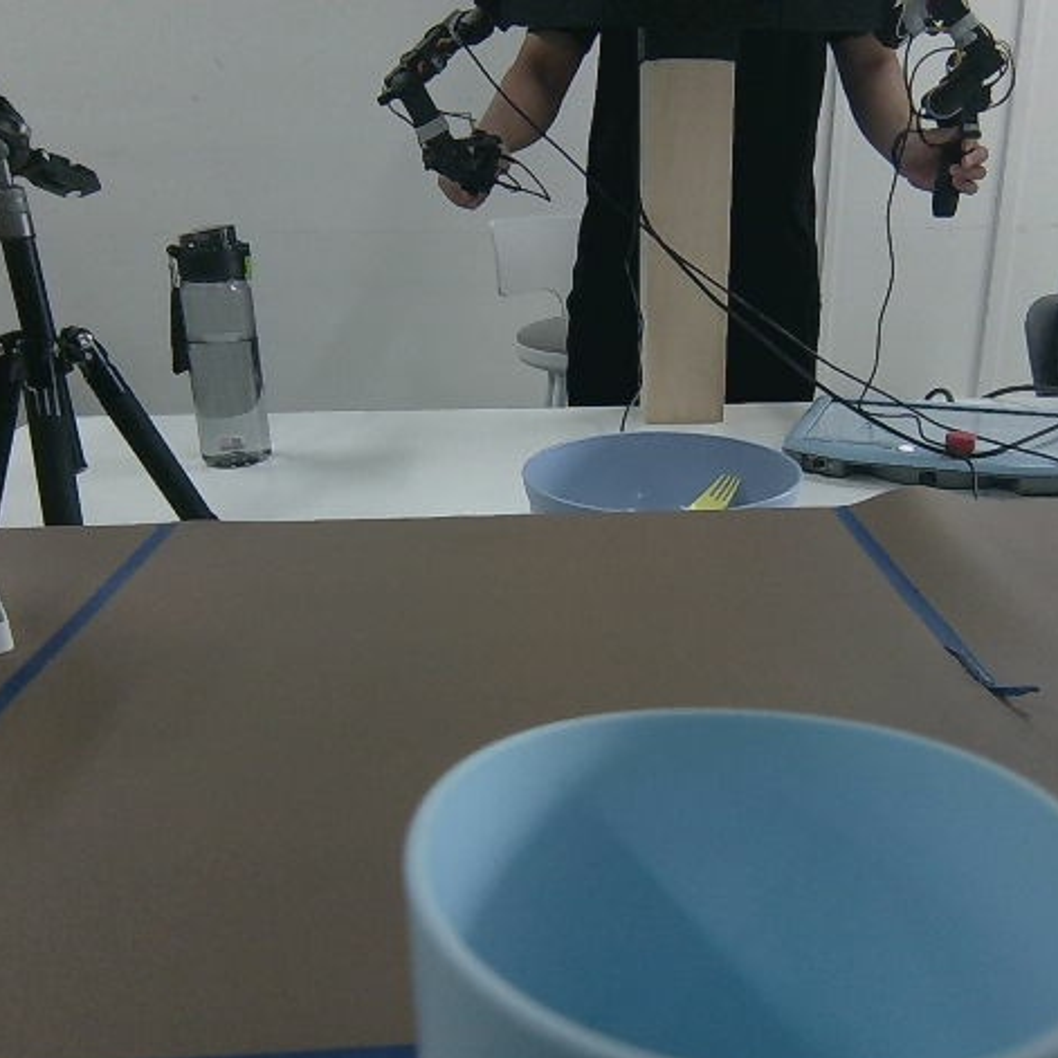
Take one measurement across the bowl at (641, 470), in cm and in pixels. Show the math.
Actual span: about 19.5 cm
Edge pixels: (524, 474), (798, 468)
Apparent span = sqrt((798 - 524)^2 + (474 - 468)^2) = 274 px
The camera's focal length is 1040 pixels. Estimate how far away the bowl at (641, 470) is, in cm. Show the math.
Depth = focal length * actual span / apparent span = 1040 * 19.5 / 274 = 74.0 cm
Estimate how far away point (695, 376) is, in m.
1.200
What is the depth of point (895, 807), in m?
0.160
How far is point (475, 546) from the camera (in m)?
0.580
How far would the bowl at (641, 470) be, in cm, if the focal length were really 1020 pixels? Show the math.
Depth = focal length * actual span / apparent span = 1020 * 19.5 / 274 = 72.6 cm
